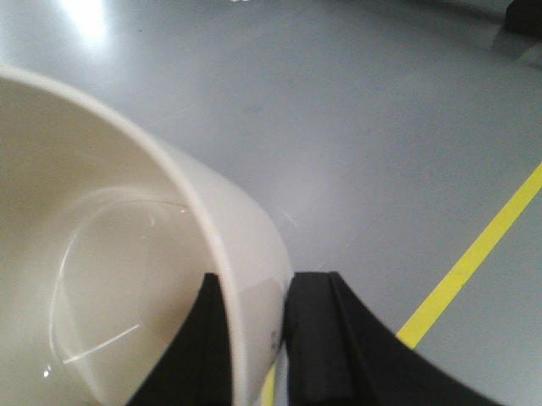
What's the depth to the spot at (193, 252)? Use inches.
6.6
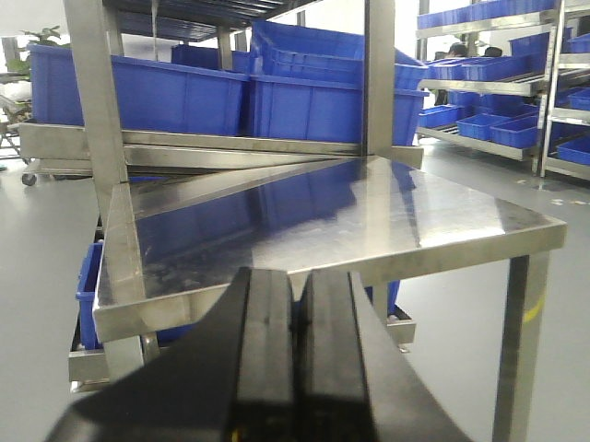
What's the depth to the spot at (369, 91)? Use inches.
42.2
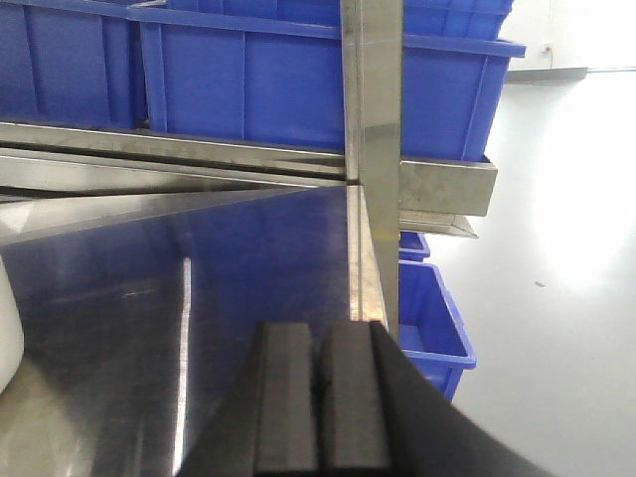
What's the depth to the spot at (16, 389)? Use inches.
11.4
